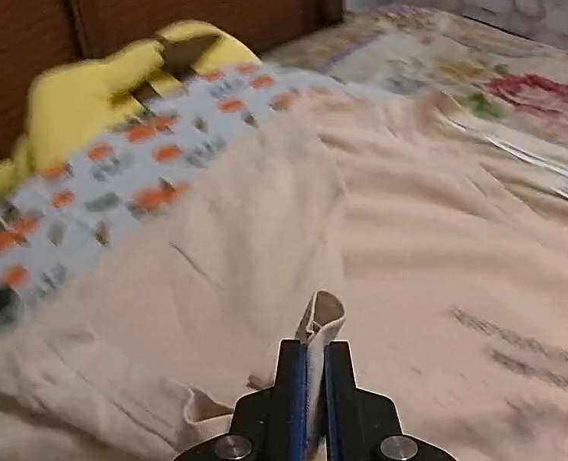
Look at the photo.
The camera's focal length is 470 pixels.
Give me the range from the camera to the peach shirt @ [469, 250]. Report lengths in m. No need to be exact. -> 0.23
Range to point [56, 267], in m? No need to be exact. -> 0.27
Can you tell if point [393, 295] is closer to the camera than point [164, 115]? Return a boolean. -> True
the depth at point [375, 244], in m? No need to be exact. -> 0.25
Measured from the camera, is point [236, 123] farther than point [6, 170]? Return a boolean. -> False
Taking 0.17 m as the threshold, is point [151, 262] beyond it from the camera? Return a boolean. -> True
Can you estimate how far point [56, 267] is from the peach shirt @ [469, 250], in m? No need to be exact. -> 0.24
